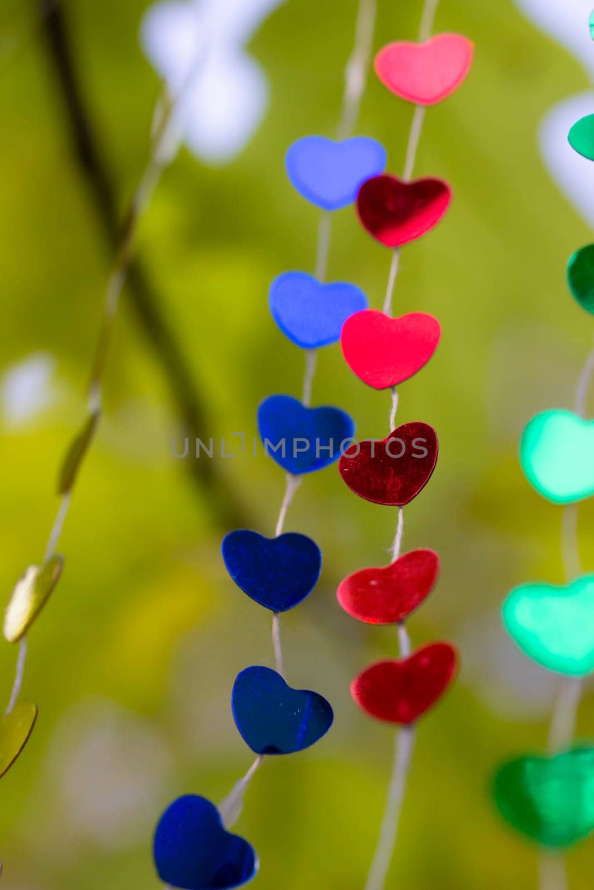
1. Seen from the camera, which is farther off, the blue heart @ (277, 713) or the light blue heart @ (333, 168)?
The light blue heart is farther.
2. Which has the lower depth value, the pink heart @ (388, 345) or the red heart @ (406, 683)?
Pretty sure it's the red heart.
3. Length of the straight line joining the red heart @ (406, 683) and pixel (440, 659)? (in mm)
It comes to 11 millimetres.
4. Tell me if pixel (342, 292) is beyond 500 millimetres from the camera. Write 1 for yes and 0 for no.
0
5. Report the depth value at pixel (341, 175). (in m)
Pixel (341, 175) sits about 0.353 metres away.
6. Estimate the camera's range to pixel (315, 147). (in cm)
Its depth is about 35.4 centimetres.
